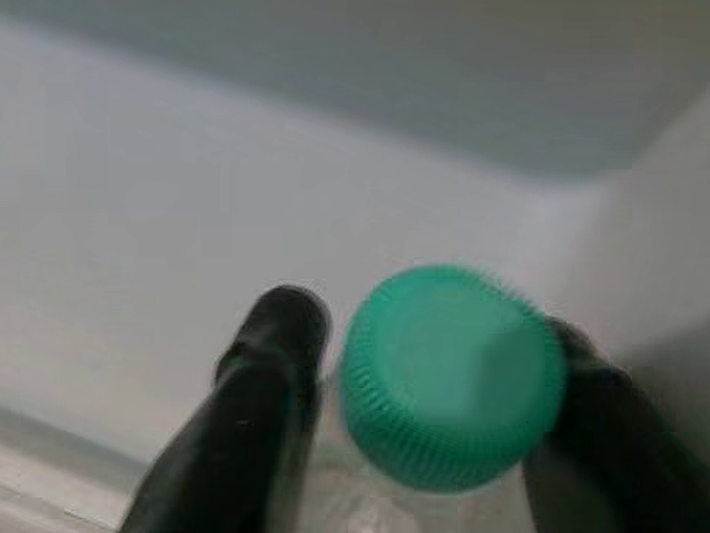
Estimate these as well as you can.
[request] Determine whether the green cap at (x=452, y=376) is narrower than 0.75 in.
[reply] No
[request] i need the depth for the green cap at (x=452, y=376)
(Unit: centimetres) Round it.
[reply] 8 cm
